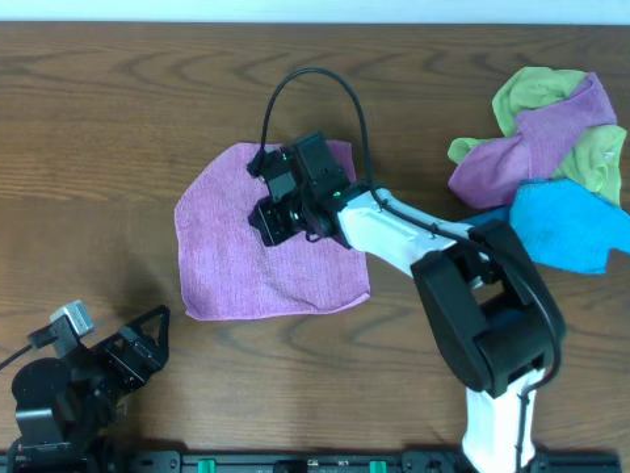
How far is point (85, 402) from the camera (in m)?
0.663
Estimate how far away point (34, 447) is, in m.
0.599
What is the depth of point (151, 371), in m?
0.712
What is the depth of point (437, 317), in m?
0.516
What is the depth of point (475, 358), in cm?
49.3
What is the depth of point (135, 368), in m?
0.694
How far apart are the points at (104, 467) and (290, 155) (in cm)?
43.0
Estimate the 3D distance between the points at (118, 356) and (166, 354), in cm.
5.6
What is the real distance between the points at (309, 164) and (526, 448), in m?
0.401
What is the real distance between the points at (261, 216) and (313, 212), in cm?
11.2
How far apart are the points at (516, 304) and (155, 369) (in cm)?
41.2
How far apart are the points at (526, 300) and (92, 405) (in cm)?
46.4
